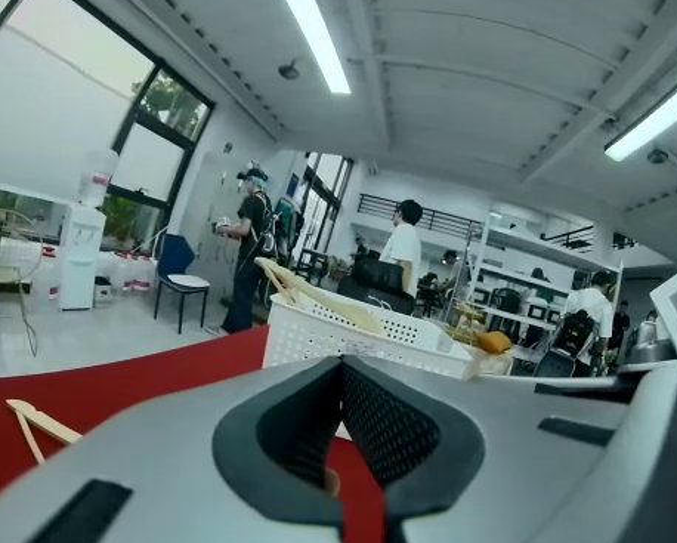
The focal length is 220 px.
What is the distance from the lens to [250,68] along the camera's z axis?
1955 mm

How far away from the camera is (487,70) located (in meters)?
1.206

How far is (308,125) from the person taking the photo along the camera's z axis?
304.2cm

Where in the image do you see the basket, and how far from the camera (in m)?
(358, 333), 0.344 m

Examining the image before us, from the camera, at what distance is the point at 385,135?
8.083ft

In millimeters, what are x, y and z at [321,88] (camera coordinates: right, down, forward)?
(-209, -2132, 2117)

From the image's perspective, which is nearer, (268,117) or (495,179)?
(495,179)

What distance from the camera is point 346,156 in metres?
3.213

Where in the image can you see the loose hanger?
(40,422)

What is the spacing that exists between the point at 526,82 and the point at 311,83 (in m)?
2.231

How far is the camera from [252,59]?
5.900 feet

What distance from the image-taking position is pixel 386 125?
90.72 inches

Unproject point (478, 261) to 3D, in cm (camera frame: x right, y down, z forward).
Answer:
(144.7, -8.1, 210.8)

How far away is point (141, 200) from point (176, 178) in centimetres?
53.5

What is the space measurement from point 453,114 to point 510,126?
0.652 m

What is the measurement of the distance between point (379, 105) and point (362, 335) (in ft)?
8.020

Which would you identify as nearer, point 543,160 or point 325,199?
point 543,160

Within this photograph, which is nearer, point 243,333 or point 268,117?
point 243,333

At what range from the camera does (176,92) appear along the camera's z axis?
185.4 centimetres
